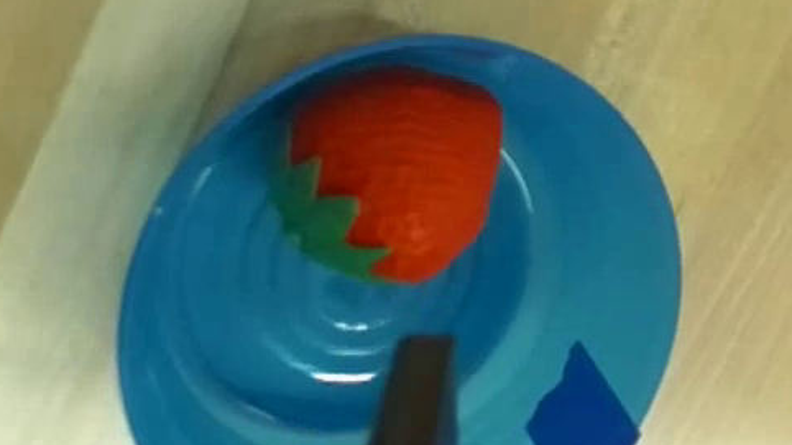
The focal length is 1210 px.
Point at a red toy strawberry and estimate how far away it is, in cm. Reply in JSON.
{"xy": [421, 160], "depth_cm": 24.3}
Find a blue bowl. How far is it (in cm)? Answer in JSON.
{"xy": [585, 207], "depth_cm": 28.7}
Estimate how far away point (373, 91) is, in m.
0.246
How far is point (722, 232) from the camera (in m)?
0.335
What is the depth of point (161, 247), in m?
0.253
